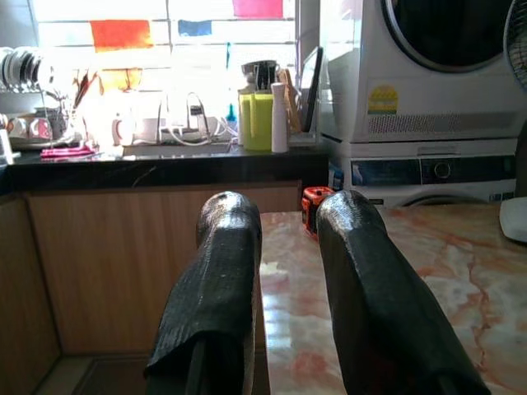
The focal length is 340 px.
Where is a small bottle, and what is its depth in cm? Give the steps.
Pixel: (278, 139)
Opposite edges: (279, 83), (280, 152)
Span in pixels = √((280 − 279)² + (152 − 83)²) = 69 px
True span ≈ 22.6 cm
Depth = focal length × true span ÷ span in pixels = 340 × 22.6 ÷ 69 = 111.4 cm
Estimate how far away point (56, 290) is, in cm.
120.1
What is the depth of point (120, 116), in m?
1.40
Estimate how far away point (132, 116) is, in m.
1.42
